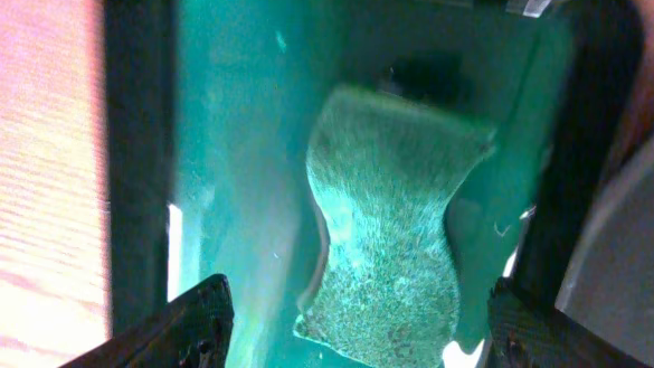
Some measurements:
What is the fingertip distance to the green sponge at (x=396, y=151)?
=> 5.8cm.
